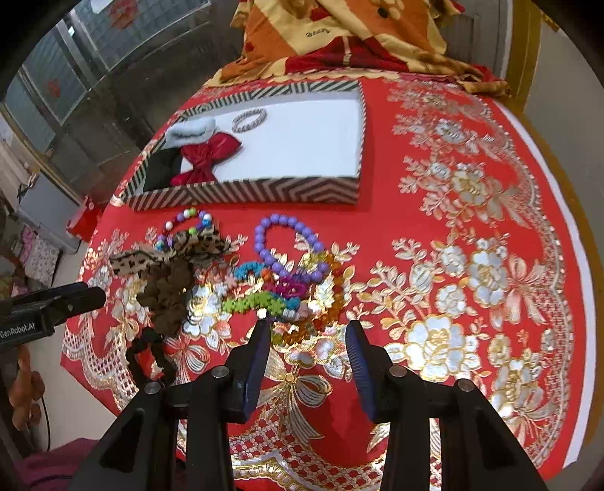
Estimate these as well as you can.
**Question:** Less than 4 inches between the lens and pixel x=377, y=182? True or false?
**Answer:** False.

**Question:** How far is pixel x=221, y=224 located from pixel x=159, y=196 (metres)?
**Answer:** 0.098 metres.

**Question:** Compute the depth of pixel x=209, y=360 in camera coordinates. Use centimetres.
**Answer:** 17.5 centimetres.

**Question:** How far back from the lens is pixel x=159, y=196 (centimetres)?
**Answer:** 23.3 centimetres.

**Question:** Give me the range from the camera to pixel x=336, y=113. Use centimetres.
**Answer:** 27.6 centimetres.

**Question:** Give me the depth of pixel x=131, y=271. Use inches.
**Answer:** 7.7 inches.

